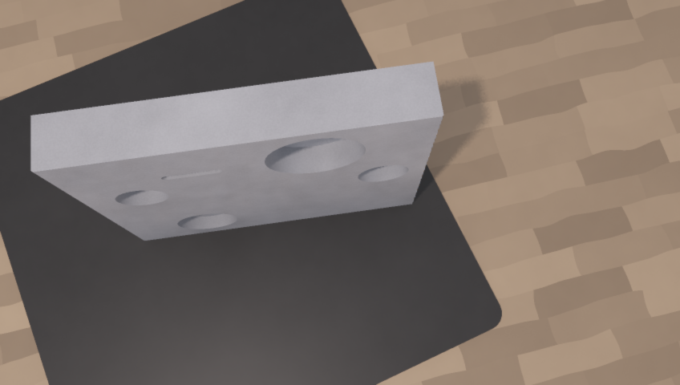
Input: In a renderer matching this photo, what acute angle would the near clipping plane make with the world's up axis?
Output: ~75 deg.
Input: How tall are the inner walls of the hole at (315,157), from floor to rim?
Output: ~0.016 meters.
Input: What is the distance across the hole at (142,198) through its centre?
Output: ~0.029 meters.
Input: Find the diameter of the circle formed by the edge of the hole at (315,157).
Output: ~0.053 meters.
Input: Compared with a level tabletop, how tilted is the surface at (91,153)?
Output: ~0 deg.
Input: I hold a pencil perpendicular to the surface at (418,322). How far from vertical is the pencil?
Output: ~0 deg.
